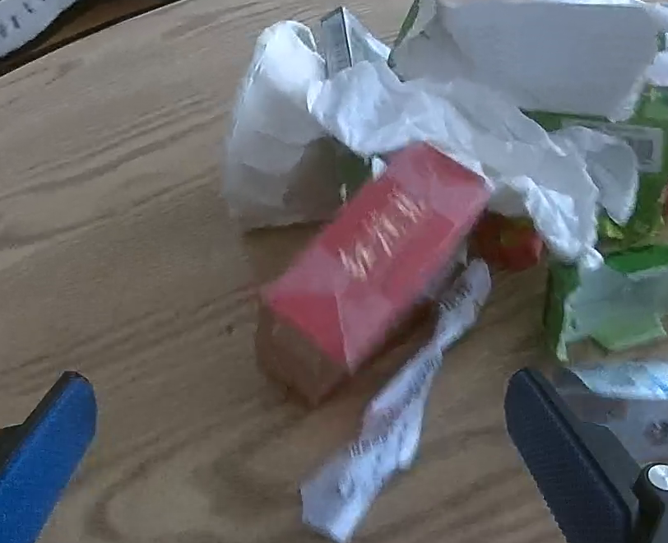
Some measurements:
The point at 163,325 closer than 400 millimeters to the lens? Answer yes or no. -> Yes.
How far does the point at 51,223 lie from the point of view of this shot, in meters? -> 0.245 meters.
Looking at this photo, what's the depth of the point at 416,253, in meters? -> 0.108 meters.
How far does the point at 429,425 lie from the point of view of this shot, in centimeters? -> 17.3 centimeters.
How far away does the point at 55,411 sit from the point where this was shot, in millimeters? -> 90 millimeters.
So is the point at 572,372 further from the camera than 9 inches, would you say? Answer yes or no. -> No.
